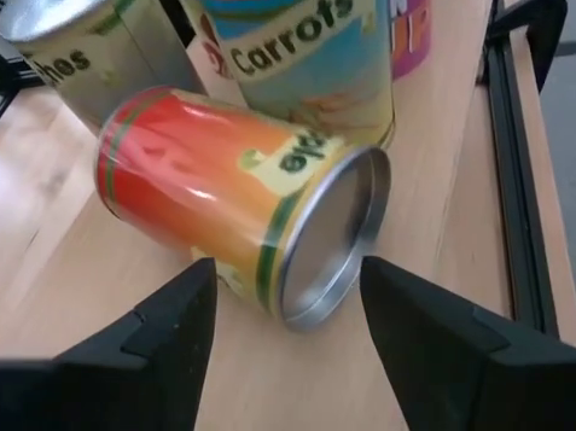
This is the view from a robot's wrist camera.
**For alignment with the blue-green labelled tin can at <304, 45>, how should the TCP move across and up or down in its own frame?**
0.007 meters to the right and 0.063 meters up

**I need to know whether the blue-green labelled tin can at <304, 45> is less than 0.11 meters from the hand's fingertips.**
yes

